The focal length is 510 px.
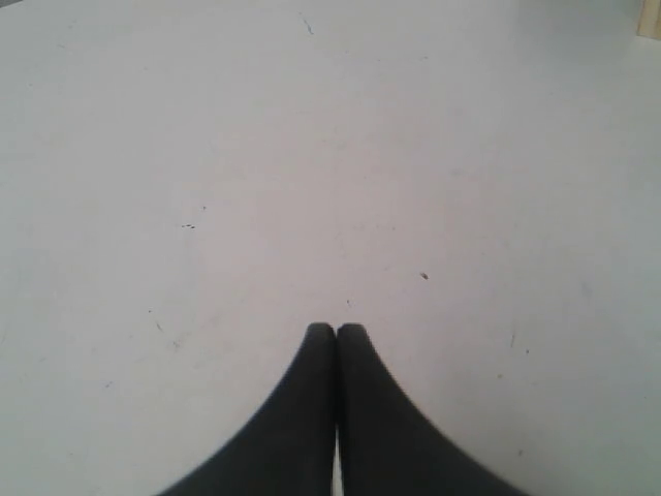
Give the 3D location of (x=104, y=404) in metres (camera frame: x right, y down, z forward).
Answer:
(-0.112, 0.090, 0.257)

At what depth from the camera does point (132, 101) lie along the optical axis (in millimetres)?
437

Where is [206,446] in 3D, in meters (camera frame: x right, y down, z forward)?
(-0.056, 0.101, 0.234)

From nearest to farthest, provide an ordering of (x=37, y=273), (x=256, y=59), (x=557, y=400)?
(x=557, y=400) < (x=37, y=273) < (x=256, y=59)

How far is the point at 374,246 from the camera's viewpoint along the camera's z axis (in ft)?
0.966

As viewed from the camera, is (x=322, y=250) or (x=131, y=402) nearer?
(x=131, y=402)

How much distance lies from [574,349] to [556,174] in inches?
4.67

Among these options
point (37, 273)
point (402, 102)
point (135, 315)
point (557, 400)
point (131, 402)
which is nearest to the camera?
point (557, 400)

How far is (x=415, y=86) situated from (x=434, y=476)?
359 mm

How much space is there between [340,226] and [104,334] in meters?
0.147

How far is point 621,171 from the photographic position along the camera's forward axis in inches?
11.80

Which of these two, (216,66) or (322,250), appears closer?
(322,250)

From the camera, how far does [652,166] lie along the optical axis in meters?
0.298

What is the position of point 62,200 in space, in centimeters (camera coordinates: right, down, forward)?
(-19.2, -1.7, 37.1)

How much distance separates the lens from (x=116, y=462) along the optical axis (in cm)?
23.9

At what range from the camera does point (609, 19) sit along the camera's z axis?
1.296 ft

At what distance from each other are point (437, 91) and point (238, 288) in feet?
0.691

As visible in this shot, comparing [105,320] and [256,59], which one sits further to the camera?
[256,59]

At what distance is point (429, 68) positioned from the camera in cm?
40.0

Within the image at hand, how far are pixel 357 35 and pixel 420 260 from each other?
0.249 m

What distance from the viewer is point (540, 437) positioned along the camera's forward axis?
0.208 m

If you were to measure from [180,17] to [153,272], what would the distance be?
31.3 cm

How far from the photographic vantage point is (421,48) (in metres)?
0.419
